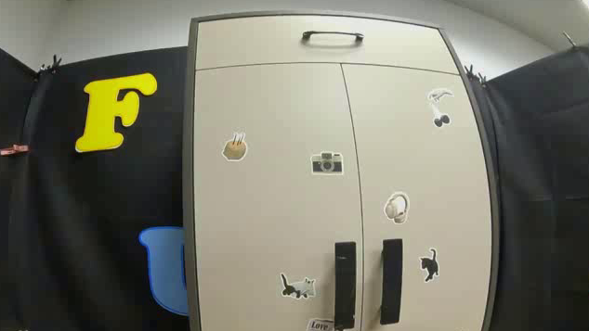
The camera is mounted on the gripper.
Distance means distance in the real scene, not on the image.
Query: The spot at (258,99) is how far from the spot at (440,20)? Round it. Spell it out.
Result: one hundred thirty-nine centimetres
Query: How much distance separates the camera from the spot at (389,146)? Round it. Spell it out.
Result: forty-six centimetres
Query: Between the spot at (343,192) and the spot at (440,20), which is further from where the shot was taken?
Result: the spot at (440,20)
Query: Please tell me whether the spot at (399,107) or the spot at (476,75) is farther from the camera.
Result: the spot at (476,75)
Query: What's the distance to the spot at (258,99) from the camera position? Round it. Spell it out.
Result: forty-seven centimetres
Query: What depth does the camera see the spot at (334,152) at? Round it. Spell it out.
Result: forty-five centimetres
